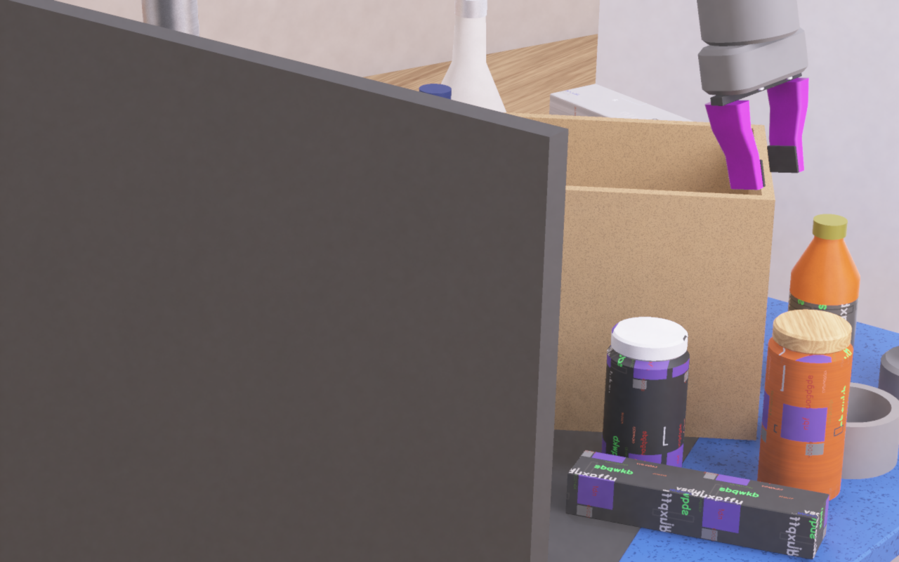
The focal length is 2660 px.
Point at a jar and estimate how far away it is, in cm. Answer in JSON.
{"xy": [805, 401], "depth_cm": 213.6}
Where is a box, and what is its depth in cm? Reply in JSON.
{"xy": [697, 504], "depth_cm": 210.5}
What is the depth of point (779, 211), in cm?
270.2
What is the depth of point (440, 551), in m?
1.686
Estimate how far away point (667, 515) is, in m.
2.117
